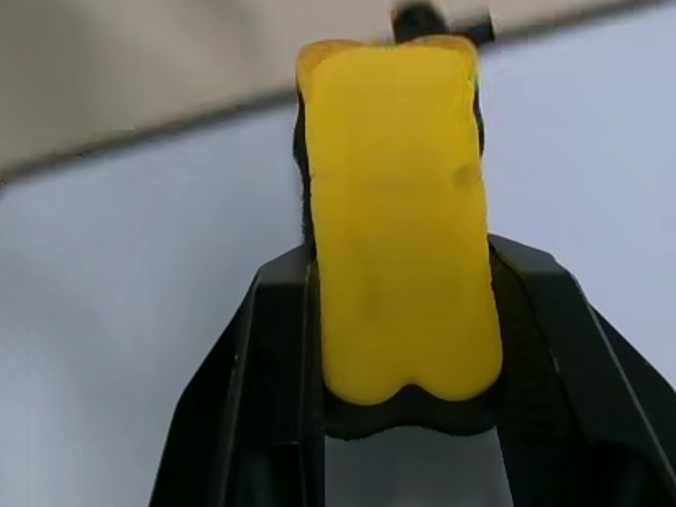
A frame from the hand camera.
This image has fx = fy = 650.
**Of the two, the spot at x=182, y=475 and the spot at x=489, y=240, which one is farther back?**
spot at x=489, y=240

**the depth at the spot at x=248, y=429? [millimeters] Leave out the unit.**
64

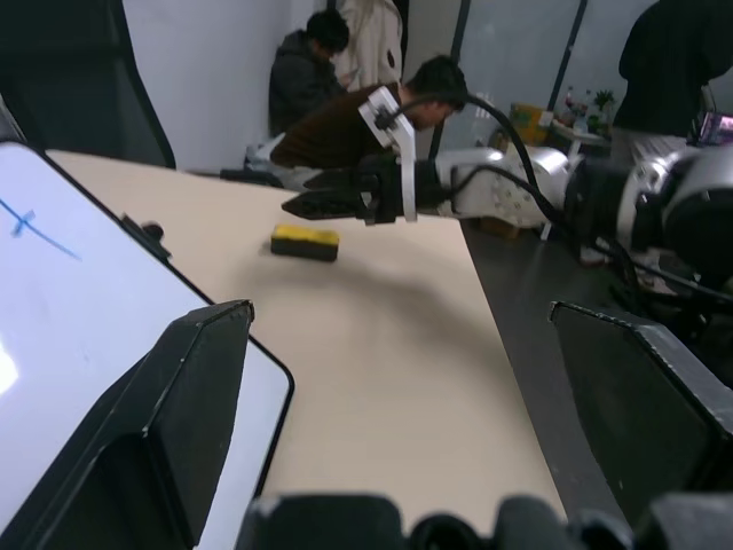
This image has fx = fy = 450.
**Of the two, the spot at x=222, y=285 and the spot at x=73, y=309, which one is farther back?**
spot at x=222, y=285

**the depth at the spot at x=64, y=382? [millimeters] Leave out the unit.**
175

